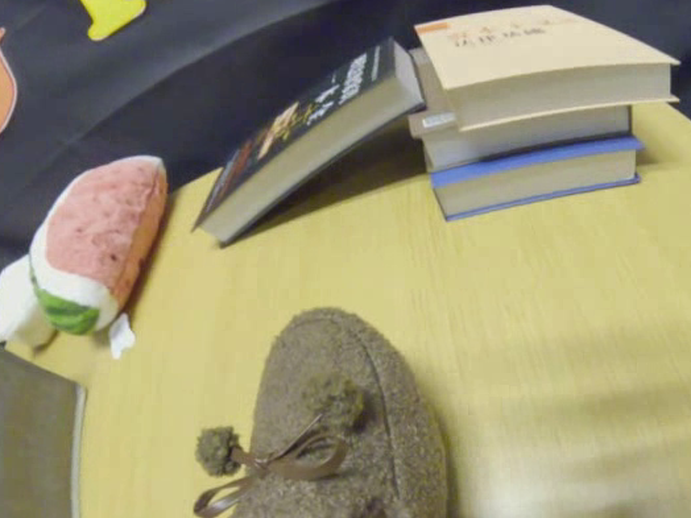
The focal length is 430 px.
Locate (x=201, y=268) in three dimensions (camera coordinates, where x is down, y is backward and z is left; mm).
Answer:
(5, -441, 156)

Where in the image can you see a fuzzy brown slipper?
(339, 434)

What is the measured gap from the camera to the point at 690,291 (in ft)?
0.641

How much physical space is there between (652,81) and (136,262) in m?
0.544

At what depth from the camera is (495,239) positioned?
294 mm

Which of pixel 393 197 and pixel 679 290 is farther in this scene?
pixel 393 197

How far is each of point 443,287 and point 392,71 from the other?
0.661 ft

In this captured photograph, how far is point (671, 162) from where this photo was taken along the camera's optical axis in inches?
11.32

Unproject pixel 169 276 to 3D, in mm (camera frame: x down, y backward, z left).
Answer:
(12, -466, 206)

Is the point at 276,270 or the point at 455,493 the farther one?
the point at 276,270

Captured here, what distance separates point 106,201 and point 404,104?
39.6 cm

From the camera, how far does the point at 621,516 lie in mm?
126

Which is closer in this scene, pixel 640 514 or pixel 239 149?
pixel 640 514

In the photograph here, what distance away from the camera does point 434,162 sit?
1.007 ft

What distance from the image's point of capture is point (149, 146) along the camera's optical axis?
704mm

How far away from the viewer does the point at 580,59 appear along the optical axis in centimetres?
22.3

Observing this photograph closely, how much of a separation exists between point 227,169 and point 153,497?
0.404 metres

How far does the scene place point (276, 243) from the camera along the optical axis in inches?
16.04
